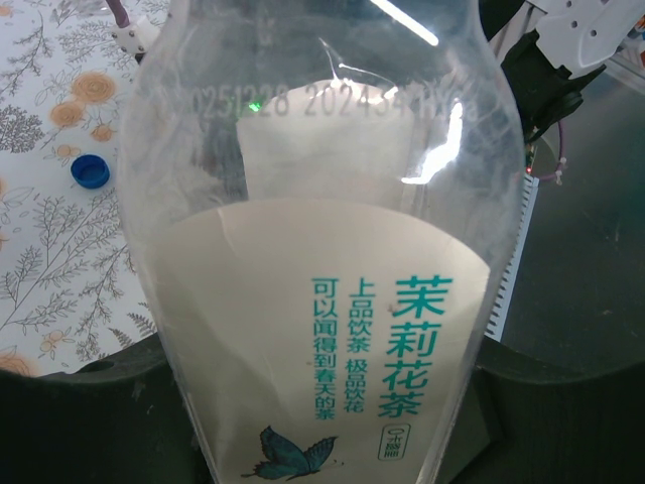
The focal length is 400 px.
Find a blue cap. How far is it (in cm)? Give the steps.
Pixel: (89, 172)
Edge pixels: (90, 154), (90, 189)
Span in pixels = 189 - 154 = 35 px
Physical span ~ 3.4 cm
Distance from the camera = focal length * physical span / span in pixels = 400 * 3.4 / 35 = 38.9 cm
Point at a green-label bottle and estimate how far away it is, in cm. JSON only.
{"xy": [323, 303], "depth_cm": 5.6}
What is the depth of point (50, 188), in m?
0.362
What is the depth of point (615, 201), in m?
0.536
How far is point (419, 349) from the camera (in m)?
0.063
